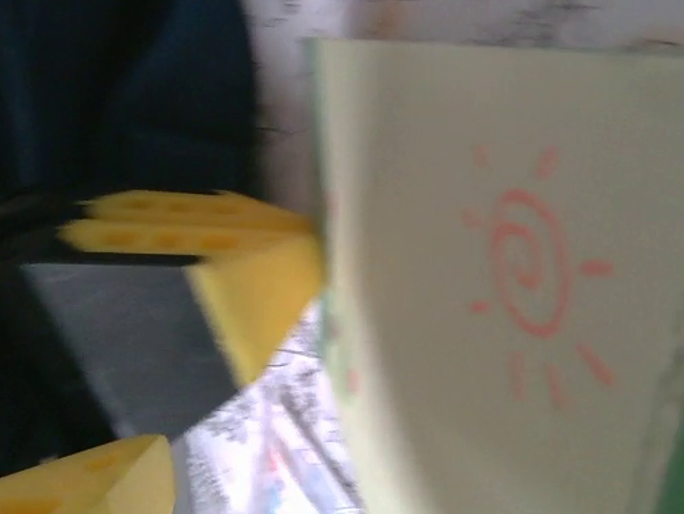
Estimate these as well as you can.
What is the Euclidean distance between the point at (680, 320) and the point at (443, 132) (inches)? I get 2.3in.
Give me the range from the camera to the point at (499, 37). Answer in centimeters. Around 10.5cm.
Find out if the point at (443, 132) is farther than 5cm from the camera yes
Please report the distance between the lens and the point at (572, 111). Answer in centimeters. About 8.7cm.
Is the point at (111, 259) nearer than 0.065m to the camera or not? no
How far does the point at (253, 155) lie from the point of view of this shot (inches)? 7.9in or so.
